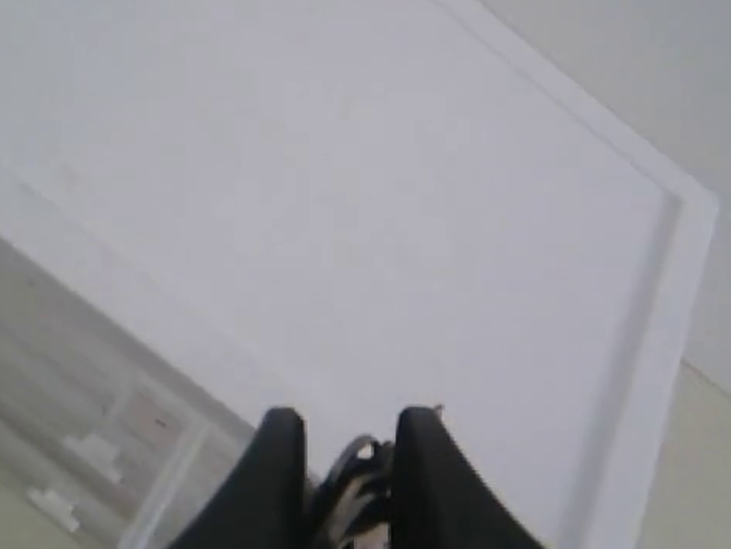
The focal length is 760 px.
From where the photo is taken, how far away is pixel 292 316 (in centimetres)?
27.1

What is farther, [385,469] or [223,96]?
[223,96]

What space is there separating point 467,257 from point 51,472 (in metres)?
0.271

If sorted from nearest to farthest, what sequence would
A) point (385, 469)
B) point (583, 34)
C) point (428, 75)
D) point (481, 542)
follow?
point (481, 542), point (385, 469), point (428, 75), point (583, 34)

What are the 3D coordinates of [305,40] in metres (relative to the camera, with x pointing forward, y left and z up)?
(0.329, 0.026, 0.101)

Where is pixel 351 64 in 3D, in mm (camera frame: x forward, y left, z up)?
(335, 6, 93)

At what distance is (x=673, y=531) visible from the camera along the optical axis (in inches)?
23.38

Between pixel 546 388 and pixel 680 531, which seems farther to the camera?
pixel 680 531

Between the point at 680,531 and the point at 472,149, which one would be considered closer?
the point at 472,149

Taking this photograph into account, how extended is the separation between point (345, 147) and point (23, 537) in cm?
27.5

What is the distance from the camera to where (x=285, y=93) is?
311mm

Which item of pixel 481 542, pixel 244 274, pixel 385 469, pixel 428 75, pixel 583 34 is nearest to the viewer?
pixel 481 542

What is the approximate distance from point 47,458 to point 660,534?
441 millimetres

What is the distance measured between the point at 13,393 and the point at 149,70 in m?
0.238

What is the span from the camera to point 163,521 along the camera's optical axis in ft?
1.438

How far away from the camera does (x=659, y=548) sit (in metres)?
0.581

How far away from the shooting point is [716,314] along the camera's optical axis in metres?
0.641

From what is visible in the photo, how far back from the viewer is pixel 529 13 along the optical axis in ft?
1.743

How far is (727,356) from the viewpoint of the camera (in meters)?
0.666

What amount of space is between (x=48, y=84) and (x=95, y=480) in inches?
9.86

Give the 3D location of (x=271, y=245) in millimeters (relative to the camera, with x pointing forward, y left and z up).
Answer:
(277, 34, 11)

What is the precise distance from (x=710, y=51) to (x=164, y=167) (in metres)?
0.381

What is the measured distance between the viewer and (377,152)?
31.9 centimetres
